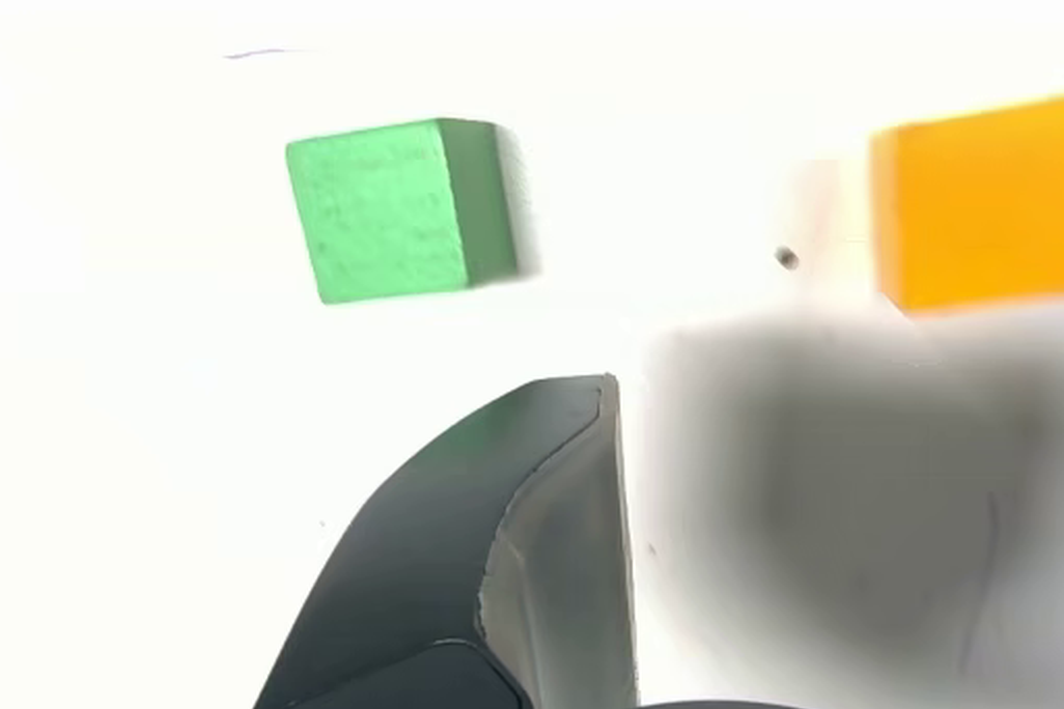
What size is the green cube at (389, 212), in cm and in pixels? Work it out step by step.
Physical size ≈ 5.2 cm
Opposite edges: (303, 226), (504, 195)
Size in the image = √((504 - 303)² + (226 - 195)²) = 203 px
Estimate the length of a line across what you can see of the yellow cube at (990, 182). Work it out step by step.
Physical size ≈ 3.8 cm
Opposite edges: (982, 114), (1004, 299)
Size in the image = √((1004 - 982)² + (299 - 114)²) = 186 px
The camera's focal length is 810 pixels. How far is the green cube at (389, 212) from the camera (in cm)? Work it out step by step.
Depth = focal length × physical size / size in the image = 810 × 5.2 / 203 = 20.7 cm
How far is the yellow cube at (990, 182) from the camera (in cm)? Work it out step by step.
Depth = focal length × physical size / size in the image = 810 × 3.8 / 186 = 16.5 cm
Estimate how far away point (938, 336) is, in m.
0.217
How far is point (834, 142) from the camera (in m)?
0.204
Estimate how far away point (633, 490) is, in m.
0.248
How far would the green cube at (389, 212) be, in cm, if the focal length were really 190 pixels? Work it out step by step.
Depth = focal length × physical size / size in the image = 190 × 5.2 / 203 = 4.9 cm
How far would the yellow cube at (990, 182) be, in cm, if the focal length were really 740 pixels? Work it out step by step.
Depth = focal length × physical size / size in the image = 740 × 3.8 / 186 = 15.1 cm
